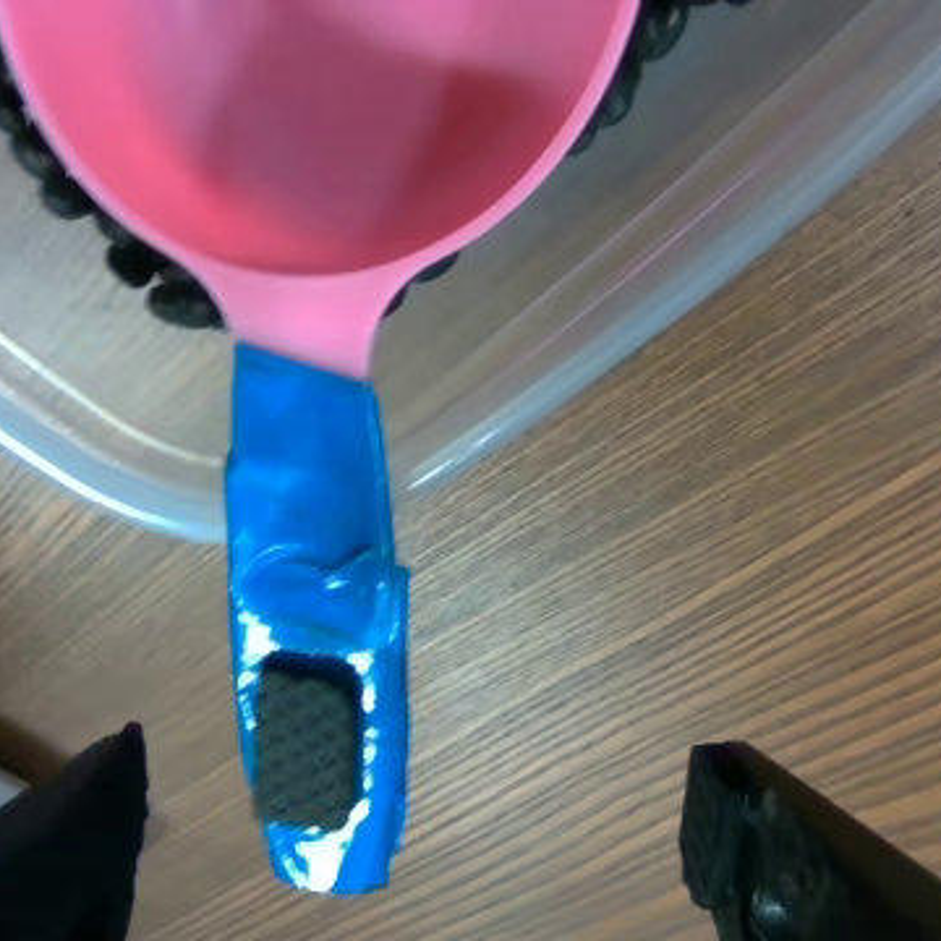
<question>fingertips to the pink scoop at <307, 139>, forward component along the gripper's axis only?</question>
<answer>~42 millimetres</answer>
<question>How far up or down in the gripper frame must the TCP shift to be aligned with the pink scoop at <307, 139>?</question>
<answer>up by 65 millimetres</answer>
<question>quick check: the pink scoop at <307, 139> left or right of the tool tip</question>
<answer>left</answer>
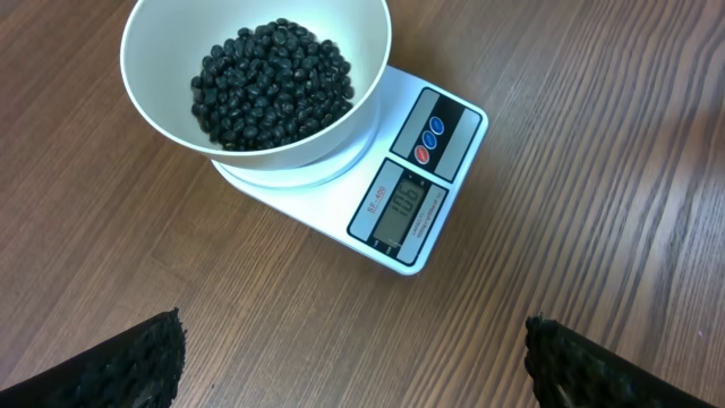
<question>fingertips to the scale at <370, 194>, forward component along the gripper's axis only?</question>
<answer>~183 millimetres</answer>
<question>How far up or down in the gripper frame must the TCP shift to be aligned with the bowl at <175, 27>?</question>
<answer>up by 71 millimetres</answer>
<question>quick check: the bowl at <175, 27> left or right of the tool tip</question>
<answer>left</answer>
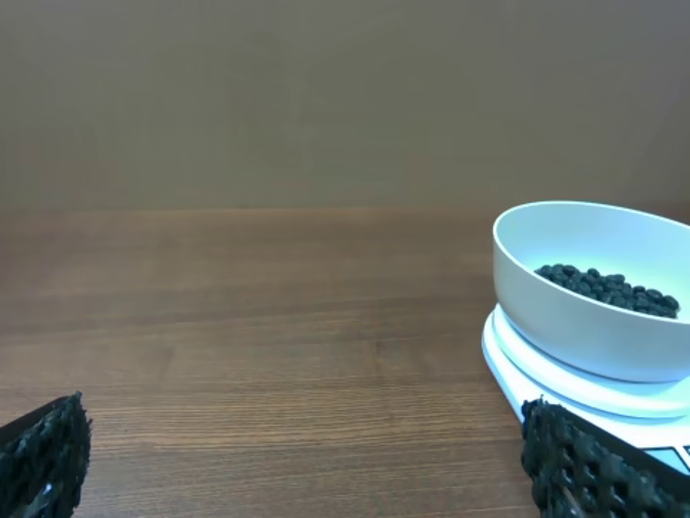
<question>fingertips to the scale at <686, 419>, forward component along the gripper's axis only?</question>
<answer>~145 millimetres</answer>
<question>quick check: the bowl at <623, 344> left or right of the tool tip</question>
<answer>right</answer>
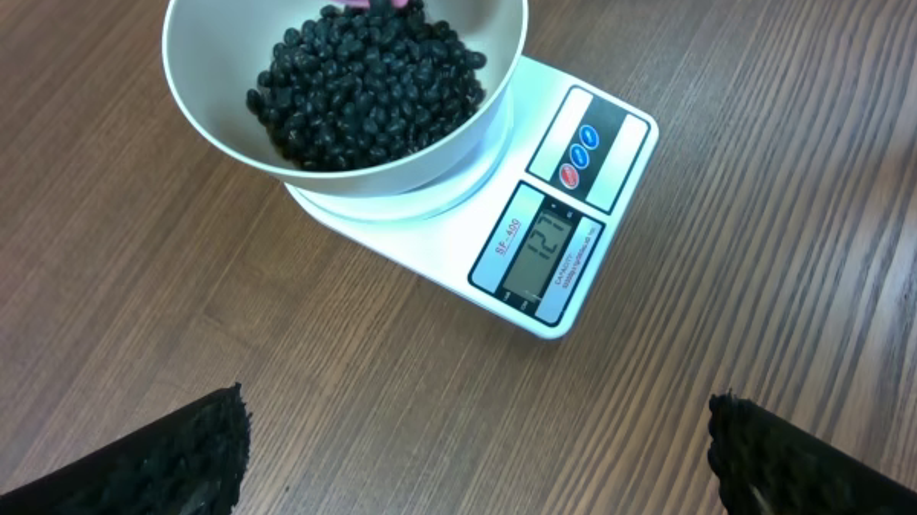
<question>fingertips to the display at <531, 268>, forward component along the gripper's axis only?</question>
<answer>~171 millimetres</answer>
<question>quick check: the display at <531, 268> left or right of the tool tip</question>
<answer>right</answer>
